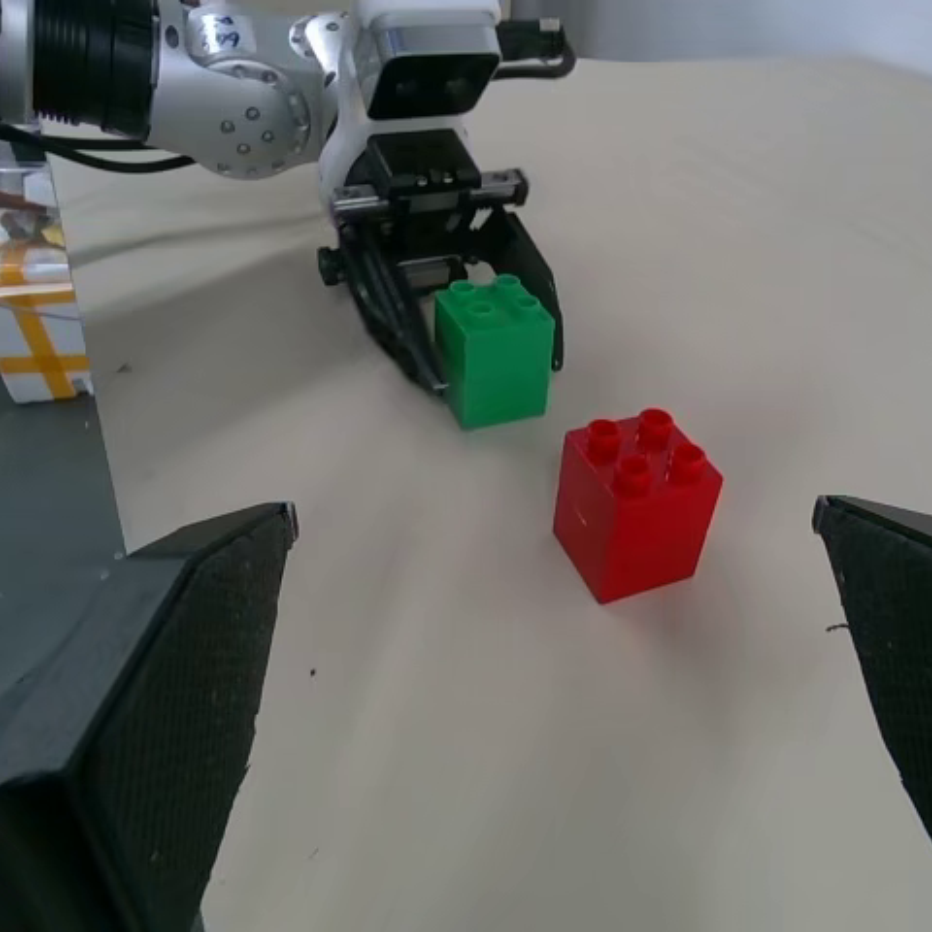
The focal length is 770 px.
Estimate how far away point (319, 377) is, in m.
0.285
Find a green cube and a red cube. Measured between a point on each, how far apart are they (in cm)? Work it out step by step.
Green cube: pixel (494, 331), depth ≈ 24.0 cm
Red cube: pixel (637, 486), depth ≈ 18.7 cm
Difference in the image plane ≈ 6.0 cm
Depth difference = 24.0 - 18.7 = 5.3 cm
Total distance = sqrt(difference in the image plane^2 + depth difference^2) = sqrt(6.0^2 + 5.3^2) = 8.0 cm
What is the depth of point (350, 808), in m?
0.166
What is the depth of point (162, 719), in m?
0.064
